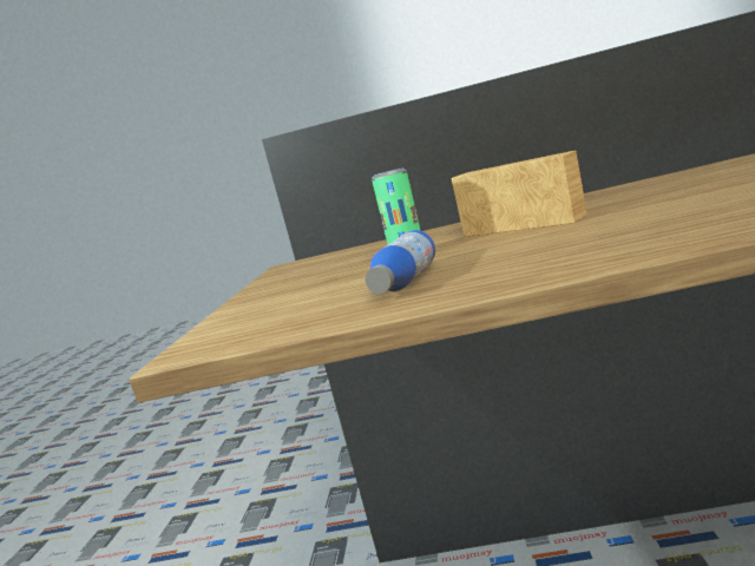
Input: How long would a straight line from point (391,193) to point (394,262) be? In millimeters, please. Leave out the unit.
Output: 217
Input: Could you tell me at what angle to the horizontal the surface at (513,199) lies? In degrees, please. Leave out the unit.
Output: 90
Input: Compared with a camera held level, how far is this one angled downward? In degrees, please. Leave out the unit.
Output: 11
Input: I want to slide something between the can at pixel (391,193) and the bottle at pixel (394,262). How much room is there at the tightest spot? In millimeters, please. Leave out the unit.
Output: 71
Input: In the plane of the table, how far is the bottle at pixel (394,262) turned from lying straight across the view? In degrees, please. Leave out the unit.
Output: 70
